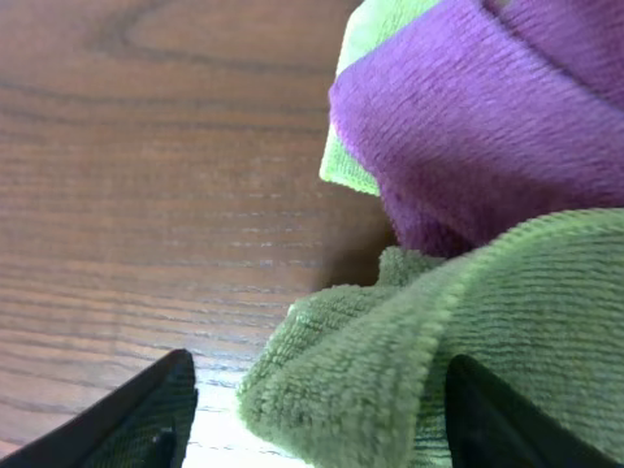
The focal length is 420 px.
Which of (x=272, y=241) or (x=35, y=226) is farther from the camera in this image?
(x=35, y=226)

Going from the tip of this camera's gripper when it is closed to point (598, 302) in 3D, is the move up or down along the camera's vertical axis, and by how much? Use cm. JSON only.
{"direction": "up", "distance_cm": 2.0}

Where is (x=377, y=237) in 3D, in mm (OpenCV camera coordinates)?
(29, 1, 186)

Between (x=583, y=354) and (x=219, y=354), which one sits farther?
(x=219, y=354)

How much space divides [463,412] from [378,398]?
20 mm

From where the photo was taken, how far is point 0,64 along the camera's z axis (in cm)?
22.6

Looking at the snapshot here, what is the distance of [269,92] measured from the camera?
0.198m

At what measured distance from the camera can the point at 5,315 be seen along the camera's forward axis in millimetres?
218

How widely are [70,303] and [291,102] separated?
14.8 centimetres

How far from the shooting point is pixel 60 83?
0.219 m

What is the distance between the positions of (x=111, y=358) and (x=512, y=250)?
0.192m

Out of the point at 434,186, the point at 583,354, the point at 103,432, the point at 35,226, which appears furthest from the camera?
the point at 35,226

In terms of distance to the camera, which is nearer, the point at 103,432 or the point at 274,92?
the point at 103,432

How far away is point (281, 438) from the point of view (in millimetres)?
89

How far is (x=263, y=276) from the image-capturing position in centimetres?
19.4

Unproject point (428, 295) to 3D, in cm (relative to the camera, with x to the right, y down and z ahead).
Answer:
(2.3, 1.2, 8.2)

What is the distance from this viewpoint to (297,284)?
19.1 cm

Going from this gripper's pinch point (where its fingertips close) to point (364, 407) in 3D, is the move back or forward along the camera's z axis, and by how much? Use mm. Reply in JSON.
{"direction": "back", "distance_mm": 18}

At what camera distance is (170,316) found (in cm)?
20.2

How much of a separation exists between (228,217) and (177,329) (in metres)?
0.058

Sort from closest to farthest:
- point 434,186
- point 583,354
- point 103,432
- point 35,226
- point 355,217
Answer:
point 103,432 → point 583,354 → point 434,186 → point 355,217 → point 35,226

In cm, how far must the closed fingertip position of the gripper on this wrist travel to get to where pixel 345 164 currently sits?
10.6

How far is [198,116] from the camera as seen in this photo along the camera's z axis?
0.669 feet

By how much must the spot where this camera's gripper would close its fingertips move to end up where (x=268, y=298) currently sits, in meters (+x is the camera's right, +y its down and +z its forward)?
(-0.021, -0.005, 0.098)

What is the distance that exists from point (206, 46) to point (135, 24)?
0.134 ft

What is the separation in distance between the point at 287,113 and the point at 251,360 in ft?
0.377

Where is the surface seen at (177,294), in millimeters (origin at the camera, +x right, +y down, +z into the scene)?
(-64, 29, 202)
